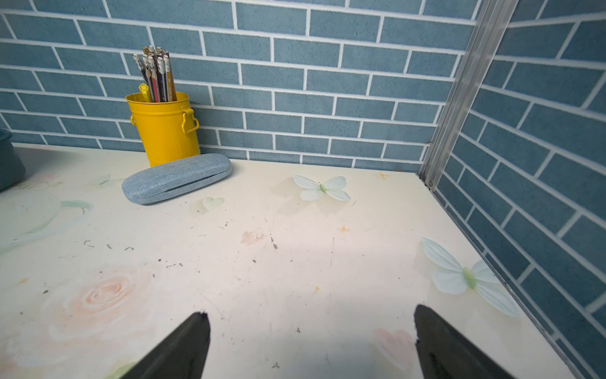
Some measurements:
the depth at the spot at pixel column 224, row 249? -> 27.2 centimetres
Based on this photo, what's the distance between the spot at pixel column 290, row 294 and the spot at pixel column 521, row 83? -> 43.7 centimetres
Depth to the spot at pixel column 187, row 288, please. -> 22.5 centimetres
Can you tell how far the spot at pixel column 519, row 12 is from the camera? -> 32.8 centimetres
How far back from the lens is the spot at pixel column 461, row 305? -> 23.7 centimetres
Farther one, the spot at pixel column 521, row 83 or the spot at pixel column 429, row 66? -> the spot at pixel column 429, row 66
